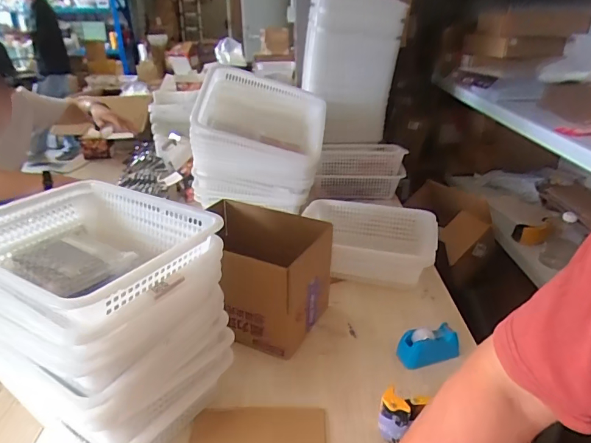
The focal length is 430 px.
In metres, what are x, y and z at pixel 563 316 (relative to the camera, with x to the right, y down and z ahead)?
(0.196, 0.069, 0.311)

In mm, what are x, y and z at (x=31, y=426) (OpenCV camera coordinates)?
(-385, 300, 621)

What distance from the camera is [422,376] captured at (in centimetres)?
83.8

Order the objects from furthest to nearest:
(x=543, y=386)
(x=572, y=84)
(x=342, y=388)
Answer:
1. (x=572, y=84)
2. (x=342, y=388)
3. (x=543, y=386)

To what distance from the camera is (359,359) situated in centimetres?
87.4

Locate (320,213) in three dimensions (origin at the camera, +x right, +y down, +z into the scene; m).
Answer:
(0.073, -0.024, 1.259)

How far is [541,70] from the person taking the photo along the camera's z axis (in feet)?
5.75

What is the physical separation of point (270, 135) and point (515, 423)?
1025mm

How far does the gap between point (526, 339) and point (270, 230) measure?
71.6 centimetres

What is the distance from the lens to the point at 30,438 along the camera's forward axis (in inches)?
24.21

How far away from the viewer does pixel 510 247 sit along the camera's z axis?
5.211ft

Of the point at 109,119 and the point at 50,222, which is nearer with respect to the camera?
the point at 50,222

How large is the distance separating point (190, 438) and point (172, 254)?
35.6cm

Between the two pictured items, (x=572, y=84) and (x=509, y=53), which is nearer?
(x=572, y=84)

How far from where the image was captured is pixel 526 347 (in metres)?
0.34

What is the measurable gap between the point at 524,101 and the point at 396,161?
0.60m

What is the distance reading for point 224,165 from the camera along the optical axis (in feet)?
3.97

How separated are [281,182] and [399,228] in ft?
1.19

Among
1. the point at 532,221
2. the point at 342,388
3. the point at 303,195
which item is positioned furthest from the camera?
the point at 532,221

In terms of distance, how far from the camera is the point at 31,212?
72.2 centimetres

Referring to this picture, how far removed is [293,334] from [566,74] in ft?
4.49

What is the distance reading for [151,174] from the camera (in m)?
1.67

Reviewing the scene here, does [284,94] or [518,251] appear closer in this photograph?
[284,94]
